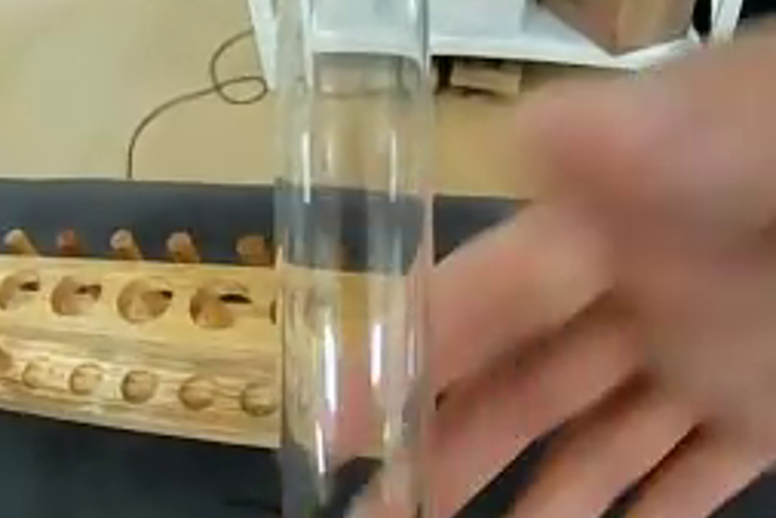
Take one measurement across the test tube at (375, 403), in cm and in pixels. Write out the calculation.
Physical size ~ 2.2 cm
Opposite edges: (283, 403), (427, 403)
Apparent size = 427 - 283 = 144 px
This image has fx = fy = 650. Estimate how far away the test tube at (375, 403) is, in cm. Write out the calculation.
Distance = focal length * physical size / apparent size = 650 * 2.2 / 144 = 9.9 cm
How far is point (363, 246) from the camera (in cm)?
9.5
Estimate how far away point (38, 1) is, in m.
2.252
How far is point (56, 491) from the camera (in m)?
0.270
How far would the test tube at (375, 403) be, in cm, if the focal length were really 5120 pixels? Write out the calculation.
Distance = focal length * physical size / apparent size = 5120 * 2.2 / 144 = 78.2 cm
